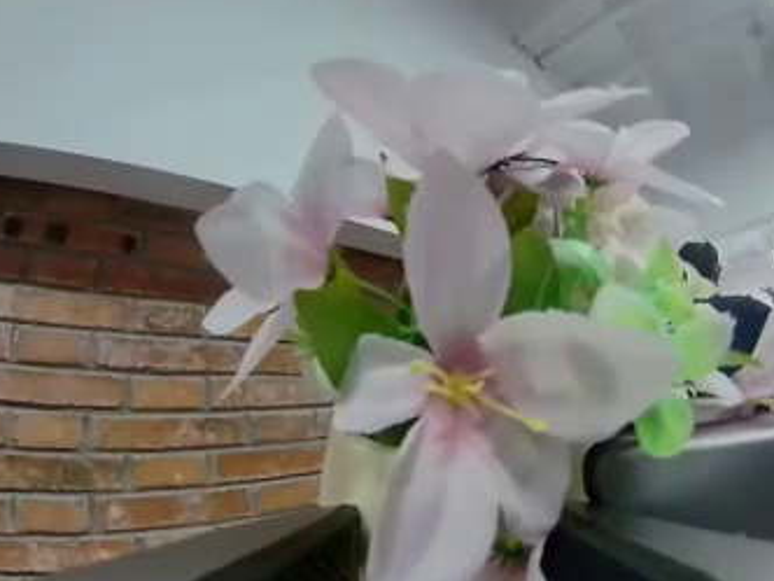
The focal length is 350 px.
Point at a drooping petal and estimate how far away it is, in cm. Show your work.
Pixel: (381, 395)
Edges: (372, 433), (398, 342)
Size in pixels = sqrt((398 - 372)**2 + (433 - 342)**2) = 95 px
True size ~ 2.4 cm
Depth = focal length * true size / size in pixels = 350 * 2.4 / 95 = 8.8 cm
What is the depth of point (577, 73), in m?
1.862
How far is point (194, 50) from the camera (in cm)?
40.1
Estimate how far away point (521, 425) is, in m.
0.081
